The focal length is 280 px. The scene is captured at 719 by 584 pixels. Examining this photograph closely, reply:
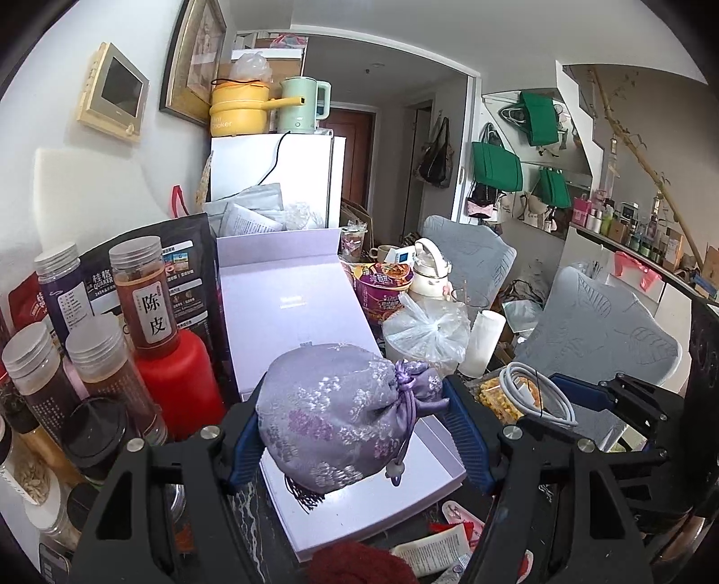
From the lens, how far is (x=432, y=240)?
3.208 ft

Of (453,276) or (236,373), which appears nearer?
(236,373)

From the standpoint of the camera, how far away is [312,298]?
452 millimetres

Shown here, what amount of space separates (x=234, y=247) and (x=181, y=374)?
251 millimetres

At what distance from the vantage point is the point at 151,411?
19.2 cm

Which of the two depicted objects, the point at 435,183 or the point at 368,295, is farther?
the point at 435,183

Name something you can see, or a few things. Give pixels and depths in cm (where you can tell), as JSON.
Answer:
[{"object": "open lilac box", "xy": [360, 503], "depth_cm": 26.5}, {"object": "lilac brocade drawstring pouch", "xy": [333, 413], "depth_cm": 8.1}, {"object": "cable", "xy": [512, 390]}, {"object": "red bottle", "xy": [180, 387], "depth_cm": 23.5}]

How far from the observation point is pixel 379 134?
333.8cm

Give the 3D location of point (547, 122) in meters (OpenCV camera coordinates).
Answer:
(1.560, -1.491, 1.493)

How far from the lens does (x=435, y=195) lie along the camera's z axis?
7.277ft

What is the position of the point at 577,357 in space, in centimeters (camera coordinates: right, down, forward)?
(56.0, 13.7, 53.2)

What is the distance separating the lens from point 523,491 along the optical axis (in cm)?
4.8

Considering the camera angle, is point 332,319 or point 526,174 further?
point 526,174

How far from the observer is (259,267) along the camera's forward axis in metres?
0.455

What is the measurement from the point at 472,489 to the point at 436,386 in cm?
30.3

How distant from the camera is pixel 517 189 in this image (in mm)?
1697

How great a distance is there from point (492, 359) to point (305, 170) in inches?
34.65

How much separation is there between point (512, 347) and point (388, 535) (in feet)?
5.671
